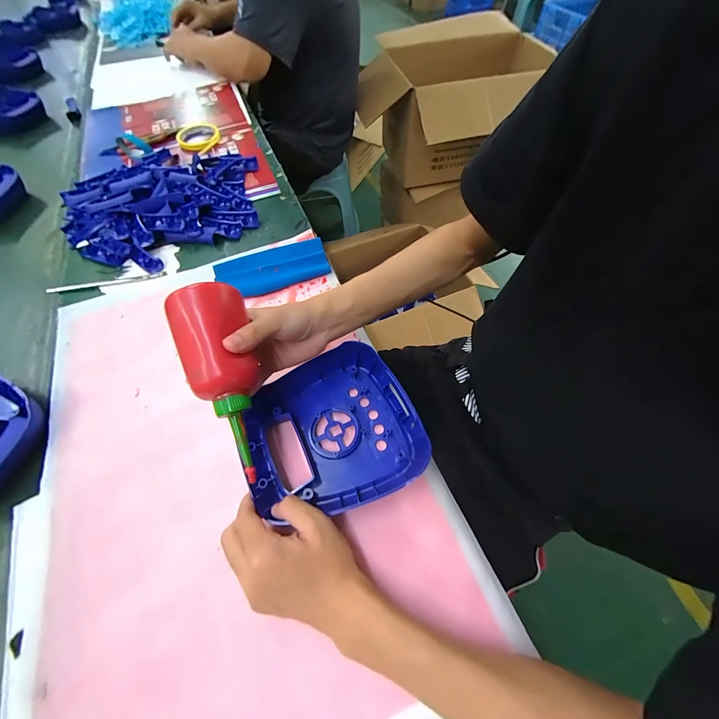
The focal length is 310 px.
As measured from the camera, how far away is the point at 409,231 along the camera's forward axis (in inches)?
47.82

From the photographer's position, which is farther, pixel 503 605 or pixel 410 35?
pixel 410 35

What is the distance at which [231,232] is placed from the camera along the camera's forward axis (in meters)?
0.53

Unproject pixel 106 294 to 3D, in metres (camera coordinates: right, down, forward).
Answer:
(-0.391, -0.101, 0.477)

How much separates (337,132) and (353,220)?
15.74 inches

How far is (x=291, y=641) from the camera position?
272 mm

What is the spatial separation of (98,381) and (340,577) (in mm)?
388

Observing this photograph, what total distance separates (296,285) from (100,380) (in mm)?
287

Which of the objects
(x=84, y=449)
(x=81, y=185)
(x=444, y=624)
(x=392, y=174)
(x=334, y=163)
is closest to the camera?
(x=444, y=624)

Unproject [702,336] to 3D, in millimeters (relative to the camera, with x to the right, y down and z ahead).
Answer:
(270, -18, 243)

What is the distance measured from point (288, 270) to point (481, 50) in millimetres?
1471

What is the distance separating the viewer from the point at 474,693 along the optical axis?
8.10 inches

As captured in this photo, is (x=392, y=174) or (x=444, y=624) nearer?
(x=444, y=624)

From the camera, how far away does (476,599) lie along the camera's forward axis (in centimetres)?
27.1

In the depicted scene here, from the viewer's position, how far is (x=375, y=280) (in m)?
0.36

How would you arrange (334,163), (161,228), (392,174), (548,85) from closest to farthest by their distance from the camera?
1. (548,85)
2. (161,228)
3. (334,163)
4. (392,174)

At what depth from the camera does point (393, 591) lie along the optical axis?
0.28 meters

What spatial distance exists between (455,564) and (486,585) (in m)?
0.03

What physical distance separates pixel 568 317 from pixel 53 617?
547mm

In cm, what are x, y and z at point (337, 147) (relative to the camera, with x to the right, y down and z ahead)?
(-7.7, -74.0, 107.5)

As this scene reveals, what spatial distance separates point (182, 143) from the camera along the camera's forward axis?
67.2 centimetres

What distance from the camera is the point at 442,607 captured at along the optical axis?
26.8 centimetres

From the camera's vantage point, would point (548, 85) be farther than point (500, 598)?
No
